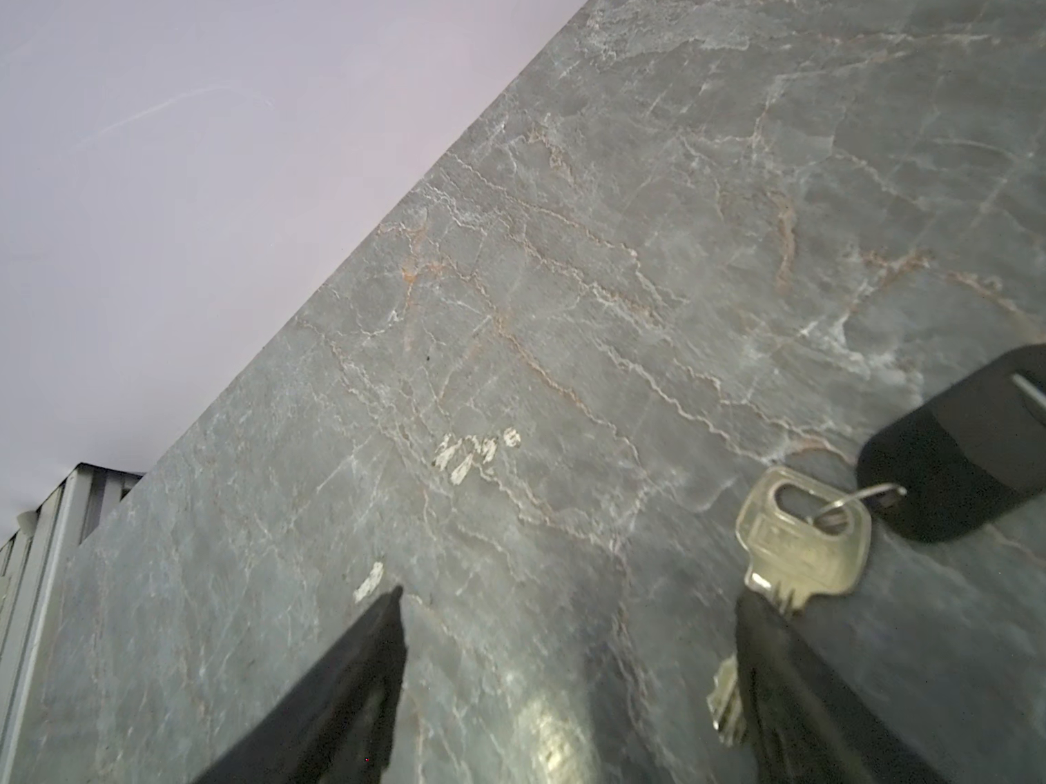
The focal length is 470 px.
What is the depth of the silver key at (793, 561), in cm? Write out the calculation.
Physical span ≈ 2.7 cm
Edges: (776, 606), (824, 484)
Apparent span = √((824 - 776)² + (606 - 484)²) = 131 px
Depth = focal length × physical span / apparent span = 470 × 2.7 / 131 = 9.7 cm
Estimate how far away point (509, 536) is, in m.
0.138
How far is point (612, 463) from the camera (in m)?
0.131
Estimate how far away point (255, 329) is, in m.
0.335
